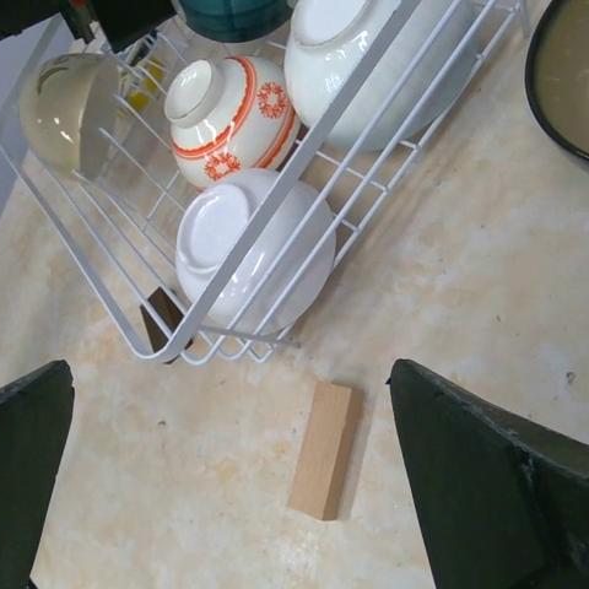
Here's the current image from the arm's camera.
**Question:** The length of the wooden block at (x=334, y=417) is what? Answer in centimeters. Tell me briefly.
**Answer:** Somewhere around 7.3 cm.

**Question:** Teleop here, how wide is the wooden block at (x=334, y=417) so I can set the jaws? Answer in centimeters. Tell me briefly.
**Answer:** Around 2.7 cm, I'd say.

